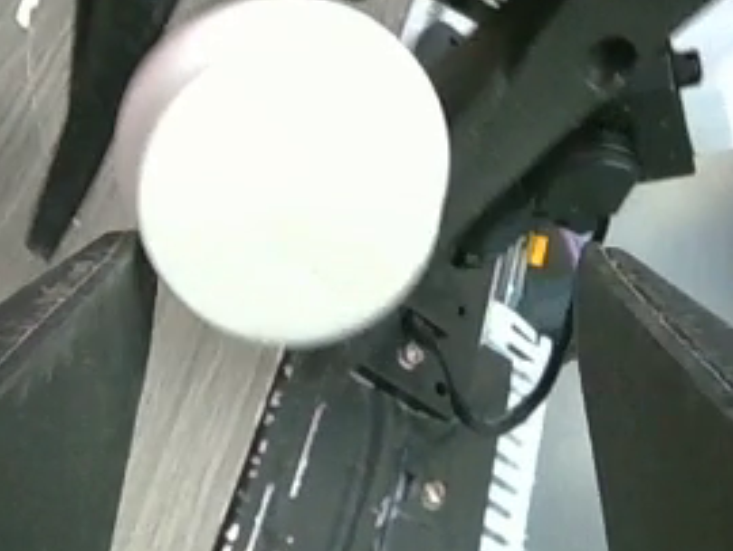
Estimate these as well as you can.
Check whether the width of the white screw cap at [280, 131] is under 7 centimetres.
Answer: yes
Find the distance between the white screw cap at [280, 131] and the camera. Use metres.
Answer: The white screw cap at [280, 131] sits about 0.138 metres away.
